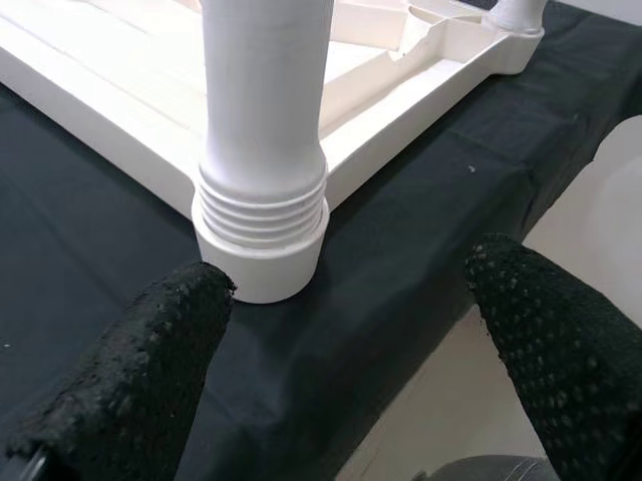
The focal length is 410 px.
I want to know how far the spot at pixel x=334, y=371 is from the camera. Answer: Approx. 180 millimeters
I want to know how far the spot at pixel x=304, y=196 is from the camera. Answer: Approx. 149 millimeters
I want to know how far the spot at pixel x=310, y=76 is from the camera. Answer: Approx. 123 millimeters
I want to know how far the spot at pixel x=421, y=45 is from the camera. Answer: Approx. 332 millimeters
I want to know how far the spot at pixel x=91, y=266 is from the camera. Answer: Approx. 192 millimeters
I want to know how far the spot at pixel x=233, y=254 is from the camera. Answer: Approx. 158 millimeters
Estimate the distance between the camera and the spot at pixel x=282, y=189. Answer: Approx. 144 millimeters
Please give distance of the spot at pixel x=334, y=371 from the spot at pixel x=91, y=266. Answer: Approx. 123 millimeters
